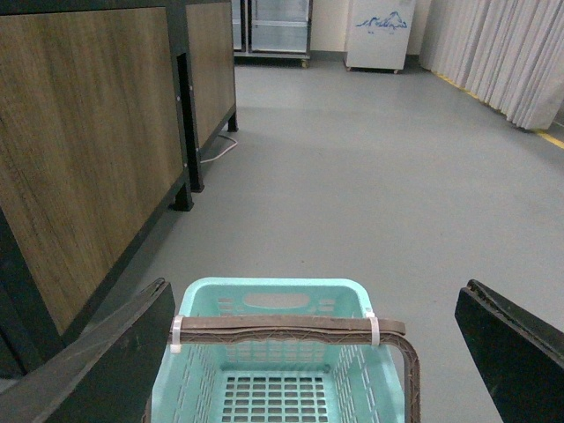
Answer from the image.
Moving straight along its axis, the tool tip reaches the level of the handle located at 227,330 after 16 cm.
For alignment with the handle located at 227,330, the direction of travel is left.
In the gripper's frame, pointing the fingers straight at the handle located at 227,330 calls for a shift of 6 cm left and 19 cm down.
